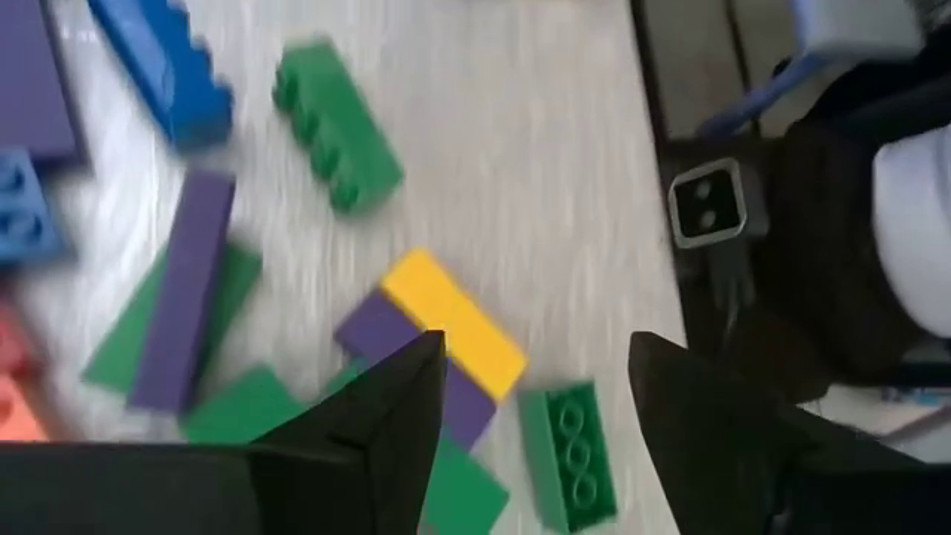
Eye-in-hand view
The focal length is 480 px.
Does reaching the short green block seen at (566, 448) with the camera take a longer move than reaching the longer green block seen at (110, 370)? Yes.
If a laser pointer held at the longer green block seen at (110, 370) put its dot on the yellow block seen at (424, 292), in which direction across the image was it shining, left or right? Right.
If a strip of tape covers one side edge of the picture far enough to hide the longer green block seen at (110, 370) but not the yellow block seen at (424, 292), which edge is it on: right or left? Left.
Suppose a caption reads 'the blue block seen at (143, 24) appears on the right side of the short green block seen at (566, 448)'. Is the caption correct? No.
